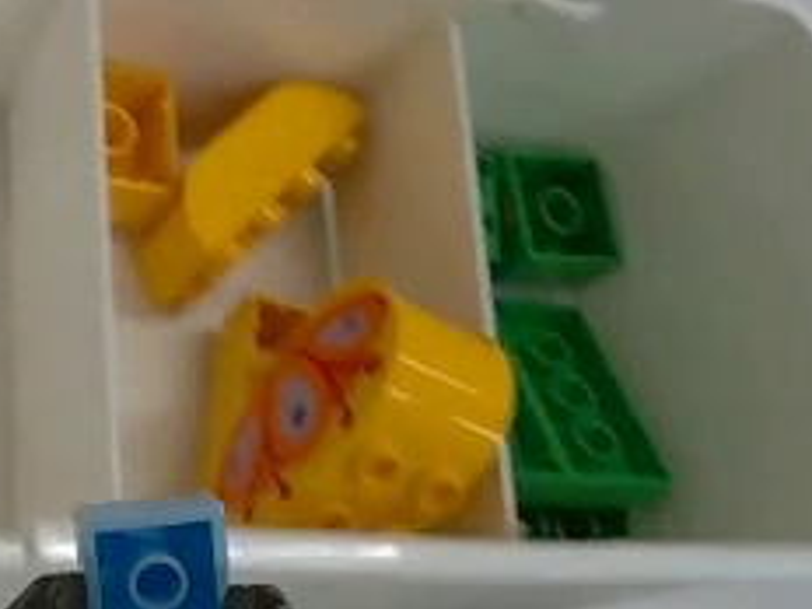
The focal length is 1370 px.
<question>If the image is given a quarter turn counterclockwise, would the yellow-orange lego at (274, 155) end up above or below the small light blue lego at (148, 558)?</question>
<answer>above</answer>
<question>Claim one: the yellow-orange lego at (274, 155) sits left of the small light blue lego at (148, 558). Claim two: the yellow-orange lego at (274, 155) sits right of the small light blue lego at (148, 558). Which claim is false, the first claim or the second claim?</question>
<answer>the first claim</answer>
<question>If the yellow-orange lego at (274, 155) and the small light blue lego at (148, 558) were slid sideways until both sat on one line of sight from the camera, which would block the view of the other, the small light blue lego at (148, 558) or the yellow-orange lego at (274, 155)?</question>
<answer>the small light blue lego</answer>
